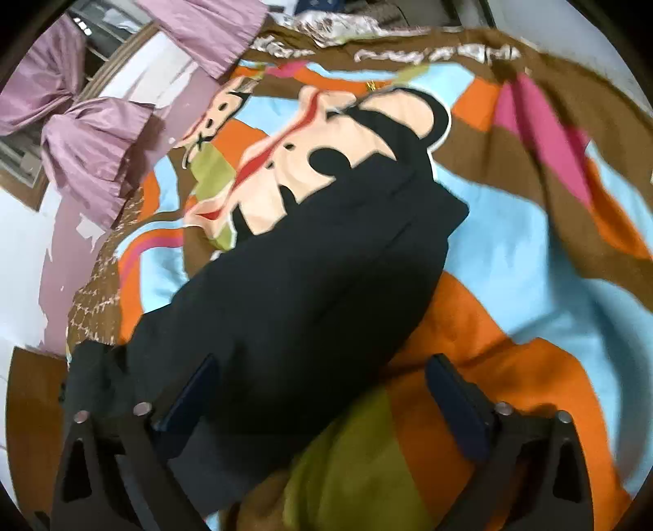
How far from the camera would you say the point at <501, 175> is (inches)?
5.8
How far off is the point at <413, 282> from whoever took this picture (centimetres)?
13.8
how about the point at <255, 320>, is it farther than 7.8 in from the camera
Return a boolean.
False
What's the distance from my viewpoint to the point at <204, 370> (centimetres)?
9.6
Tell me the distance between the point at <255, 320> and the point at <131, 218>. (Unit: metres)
0.674
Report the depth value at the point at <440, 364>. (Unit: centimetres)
9.3
